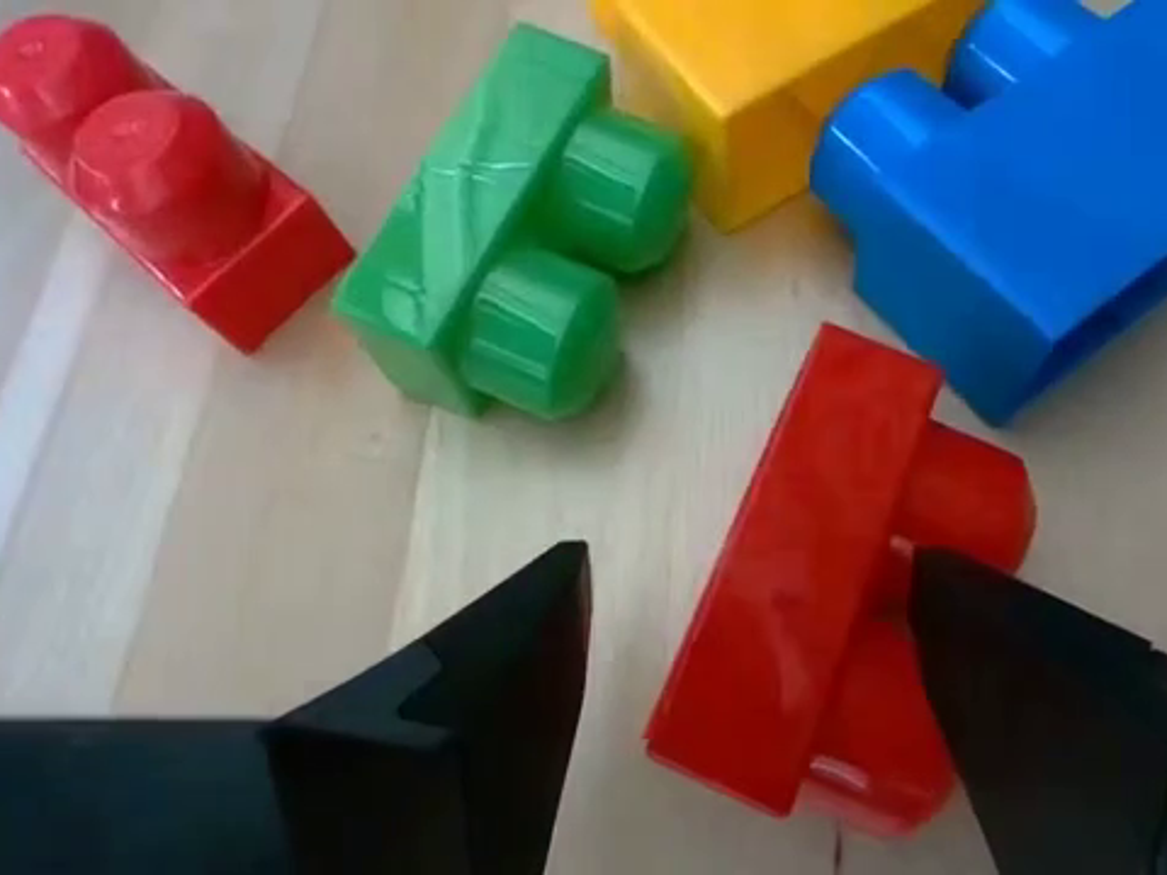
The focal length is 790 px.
- the green block real-world length: 57 millimeters
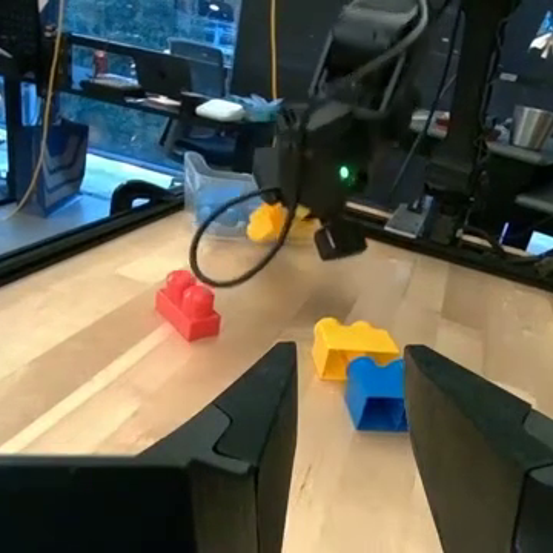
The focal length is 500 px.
- the red block at <185, 298> real-world length: 65 millimeters
